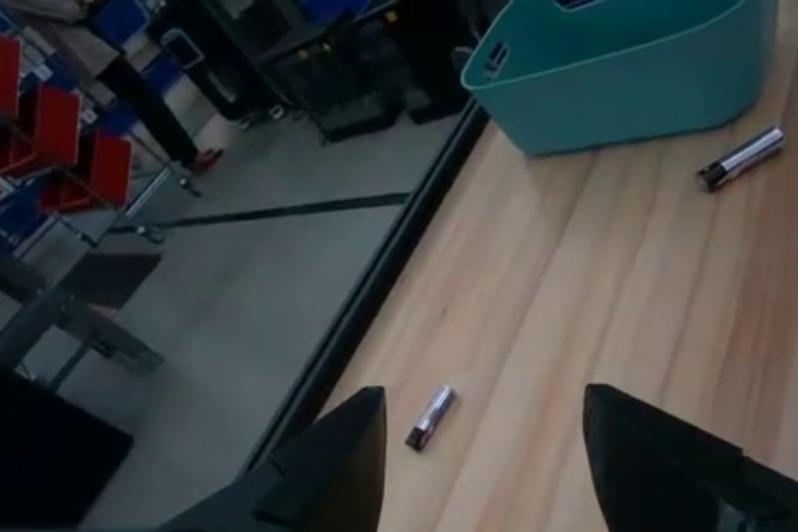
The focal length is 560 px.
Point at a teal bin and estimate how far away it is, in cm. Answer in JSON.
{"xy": [607, 71], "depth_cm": 34.5}
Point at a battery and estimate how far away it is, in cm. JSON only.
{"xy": [760, 147], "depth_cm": 32.0}
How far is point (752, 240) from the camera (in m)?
0.296
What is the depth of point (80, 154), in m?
3.228
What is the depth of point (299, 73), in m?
2.741
